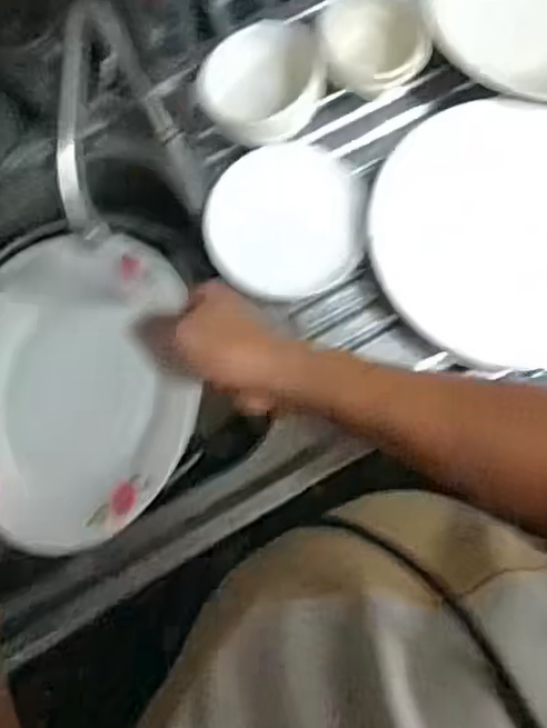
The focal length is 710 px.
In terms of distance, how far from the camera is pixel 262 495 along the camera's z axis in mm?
660

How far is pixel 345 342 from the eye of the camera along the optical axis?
0.651 metres

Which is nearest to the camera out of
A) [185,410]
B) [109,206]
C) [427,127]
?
[185,410]

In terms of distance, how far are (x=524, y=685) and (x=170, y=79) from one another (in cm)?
59.9

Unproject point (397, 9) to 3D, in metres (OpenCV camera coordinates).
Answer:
(0.121, -0.346, 0.637)

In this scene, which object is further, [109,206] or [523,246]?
[109,206]

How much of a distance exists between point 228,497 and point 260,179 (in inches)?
11.55

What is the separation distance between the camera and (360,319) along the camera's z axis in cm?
64.4

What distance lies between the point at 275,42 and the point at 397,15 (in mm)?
127

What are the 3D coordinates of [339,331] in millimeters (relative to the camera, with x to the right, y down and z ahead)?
(62, -34, 652)

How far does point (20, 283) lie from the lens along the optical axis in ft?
2.075

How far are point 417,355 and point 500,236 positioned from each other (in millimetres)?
134

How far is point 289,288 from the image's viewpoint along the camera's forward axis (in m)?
0.657

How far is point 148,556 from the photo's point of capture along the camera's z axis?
65.1 centimetres

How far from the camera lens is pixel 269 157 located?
2.134 ft

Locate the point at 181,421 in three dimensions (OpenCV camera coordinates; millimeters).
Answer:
(-66, 38, 538)

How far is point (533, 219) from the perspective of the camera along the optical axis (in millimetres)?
623

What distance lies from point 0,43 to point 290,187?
280mm

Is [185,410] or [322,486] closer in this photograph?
[185,410]

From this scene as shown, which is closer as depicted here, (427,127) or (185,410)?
(185,410)

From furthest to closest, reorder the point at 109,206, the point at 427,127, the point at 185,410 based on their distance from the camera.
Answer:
1. the point at 109,206
2. the point at 427,127
3. the point at 185,410

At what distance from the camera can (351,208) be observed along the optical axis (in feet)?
2.071

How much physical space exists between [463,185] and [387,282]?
0.377 feet
